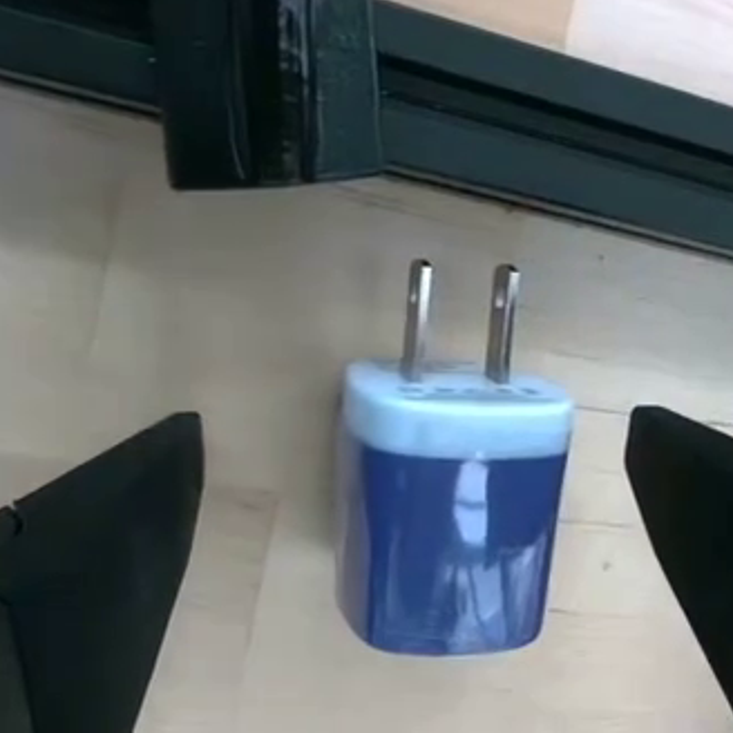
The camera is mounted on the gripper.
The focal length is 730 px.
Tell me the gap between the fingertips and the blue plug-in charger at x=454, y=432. around 1.8 centimetres
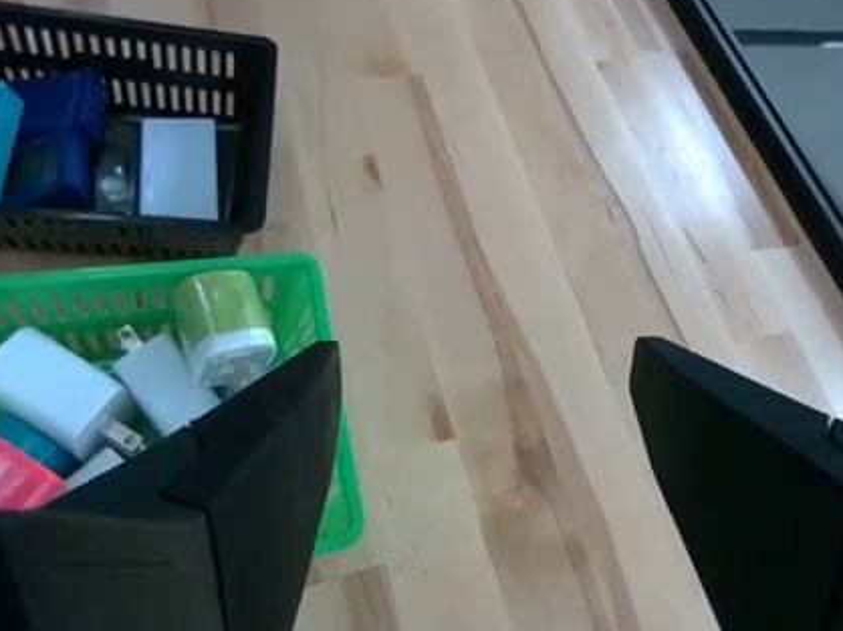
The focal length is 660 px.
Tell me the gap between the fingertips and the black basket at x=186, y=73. around 28.5 centimetres
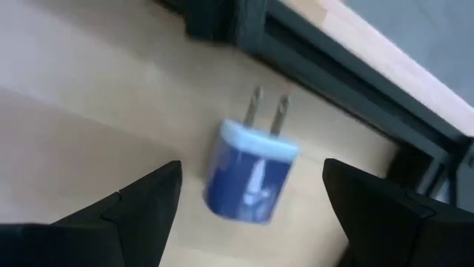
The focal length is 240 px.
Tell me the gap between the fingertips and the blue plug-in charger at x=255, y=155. around 2.4 centimetres
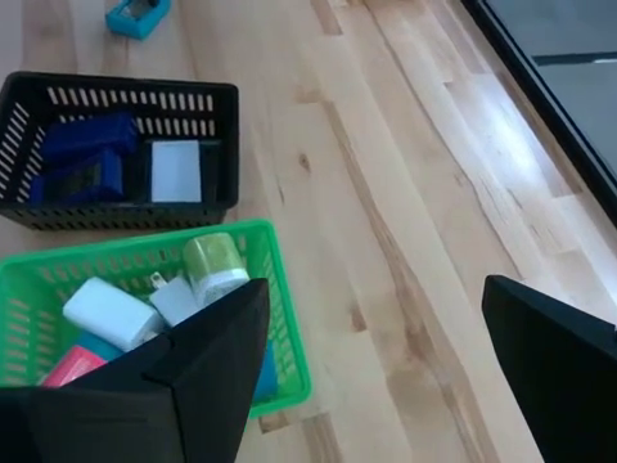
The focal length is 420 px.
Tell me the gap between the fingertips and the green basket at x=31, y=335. around 23.3 centimetres
